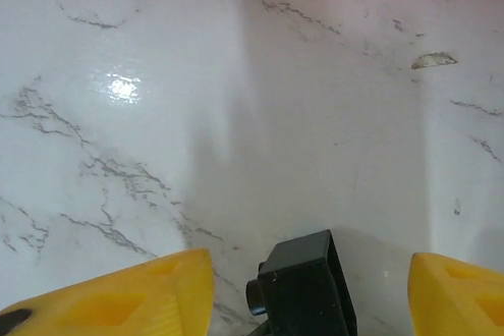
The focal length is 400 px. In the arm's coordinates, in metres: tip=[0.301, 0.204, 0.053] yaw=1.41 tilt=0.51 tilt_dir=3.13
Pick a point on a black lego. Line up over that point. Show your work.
Black lego: pixel (304, 287)
Going straight down, the gripper lands at: (315, 258)
Error right in the image ≈ -0.003 m
Error up in the image ≈ -0.008 m
Image right, in the arm's axes = (cos(yaw), sin(yaw)) = (cos(1.41), sin(1.41)) = (0.160, 0.987)
Image up, in the arm's axes = (-sin(yaw), cos(yaw)) = (-0.987, 0.160)
Move = error right * image right + error up * image up = -0.003 * (0.160, 0.987) + (-0.008) * (-0.987, 0.160) = (0.007, -0.004) m
New position = tip + move = (0.301, 0.204) + (0.007, -0.004) = (0.308, 0.200) m
Length of the move = sqrt(0.007^2 + (-0.004)^2) = 0.008 m
Lined up before the move (within 0.02 m)? 0.008 < 0.02, so yes
